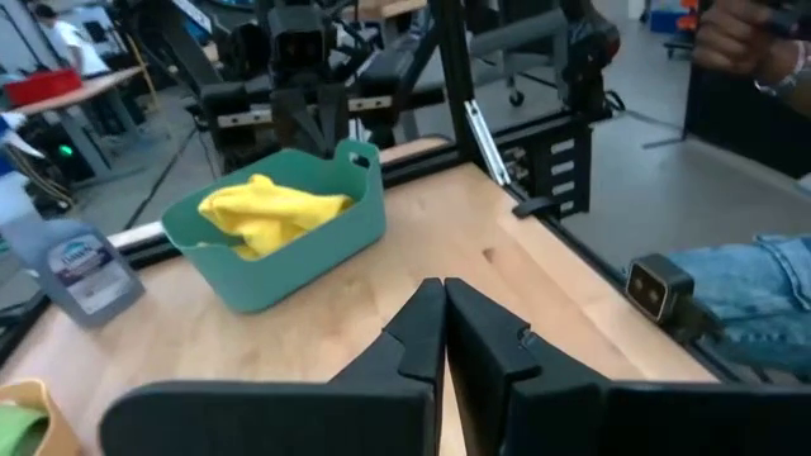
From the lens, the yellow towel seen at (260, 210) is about 0.52 meters away.
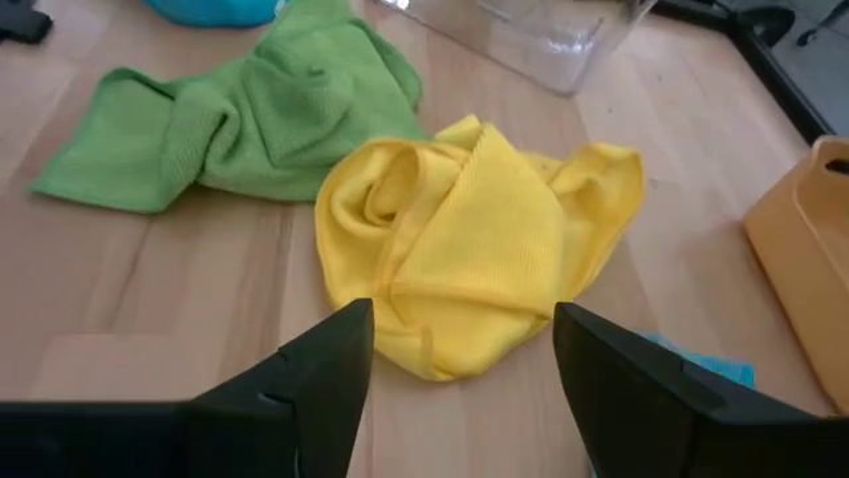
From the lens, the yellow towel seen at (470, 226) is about 0.22 meters away.
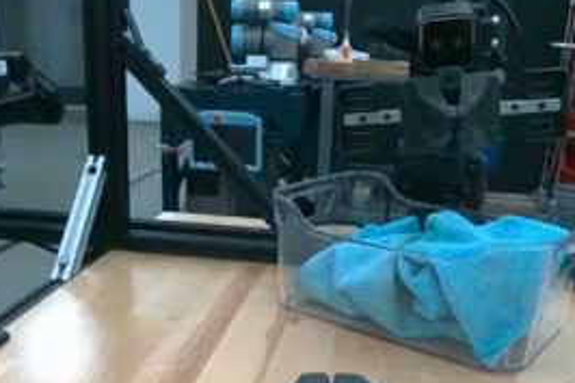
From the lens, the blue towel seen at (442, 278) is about 0.53 meters away.
